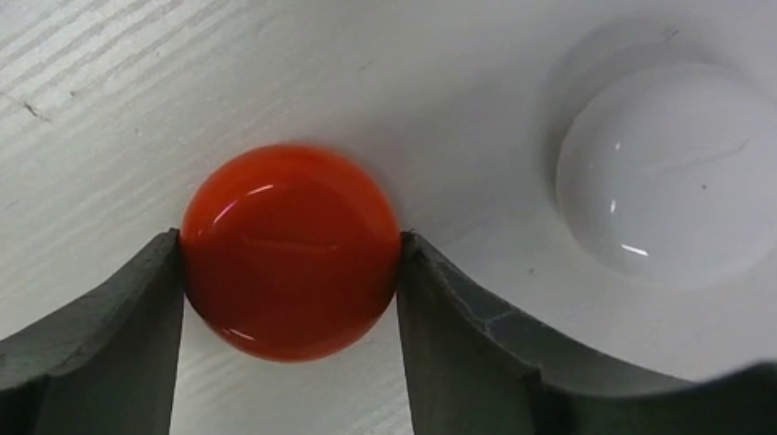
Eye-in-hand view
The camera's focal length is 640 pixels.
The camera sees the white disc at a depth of 5.0 in.
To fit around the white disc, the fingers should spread 1.9 in.
